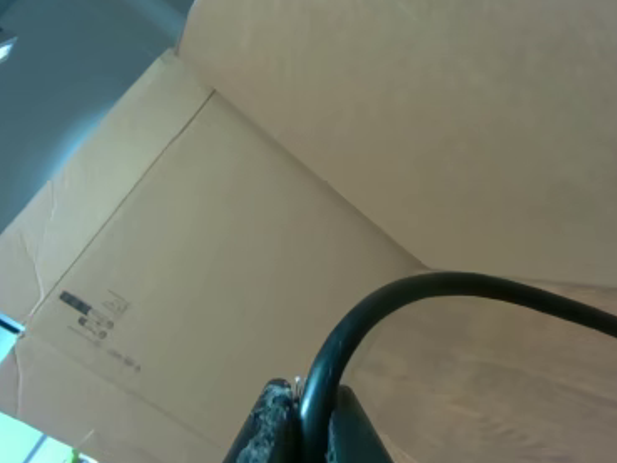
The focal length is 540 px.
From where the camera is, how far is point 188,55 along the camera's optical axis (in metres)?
1.138

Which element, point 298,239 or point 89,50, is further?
point 89,50

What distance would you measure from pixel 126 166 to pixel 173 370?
47.1 centimetres

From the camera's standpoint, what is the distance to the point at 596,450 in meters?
0.689

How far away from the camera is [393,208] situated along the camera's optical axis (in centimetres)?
98.0

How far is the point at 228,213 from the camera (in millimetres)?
1281

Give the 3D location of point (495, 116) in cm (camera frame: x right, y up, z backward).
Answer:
(20.2, 12.4, -57.4)

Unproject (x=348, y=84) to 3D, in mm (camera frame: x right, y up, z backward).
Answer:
(54, 197, -718)

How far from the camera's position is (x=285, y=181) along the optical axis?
133.2 centimetres

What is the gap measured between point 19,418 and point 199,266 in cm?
46.3

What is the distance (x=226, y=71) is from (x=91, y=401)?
72.8 cm

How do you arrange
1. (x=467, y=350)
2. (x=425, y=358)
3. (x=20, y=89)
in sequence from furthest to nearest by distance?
(x=20, y=89)
(x=425, y=358)
(x=467, y=350)

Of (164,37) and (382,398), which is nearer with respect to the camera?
(382,398)

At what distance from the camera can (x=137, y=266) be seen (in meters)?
1.207

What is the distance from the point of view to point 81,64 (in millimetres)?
4053

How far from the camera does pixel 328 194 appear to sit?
134.6cm

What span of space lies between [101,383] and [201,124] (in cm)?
61.6

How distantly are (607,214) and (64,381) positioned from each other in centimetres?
104.2

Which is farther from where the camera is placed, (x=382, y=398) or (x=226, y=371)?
(x=226, y=371)

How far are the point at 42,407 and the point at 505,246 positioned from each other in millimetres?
943

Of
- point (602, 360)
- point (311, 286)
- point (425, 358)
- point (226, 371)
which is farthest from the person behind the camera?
point (311, 286)

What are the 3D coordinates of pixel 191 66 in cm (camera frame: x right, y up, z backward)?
(-25.1, 35.7, -116.1)

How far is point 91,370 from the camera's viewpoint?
1149 mm
